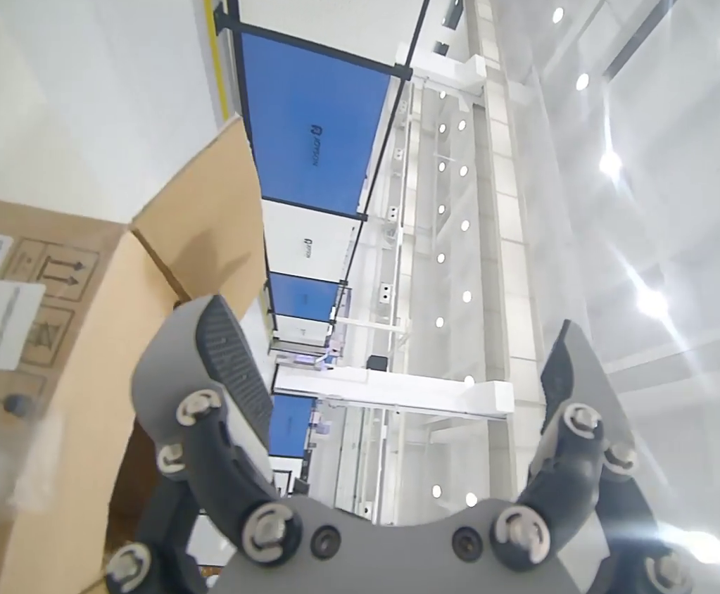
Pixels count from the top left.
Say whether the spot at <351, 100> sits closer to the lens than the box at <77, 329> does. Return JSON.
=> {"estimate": false}
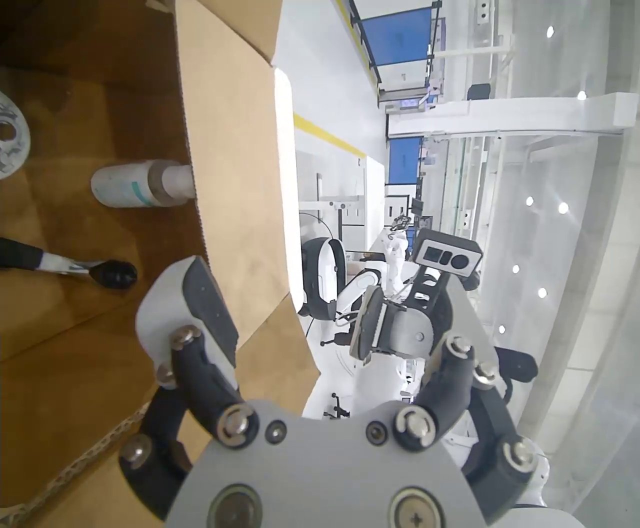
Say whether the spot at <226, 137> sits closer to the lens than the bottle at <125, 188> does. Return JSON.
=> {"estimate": true}
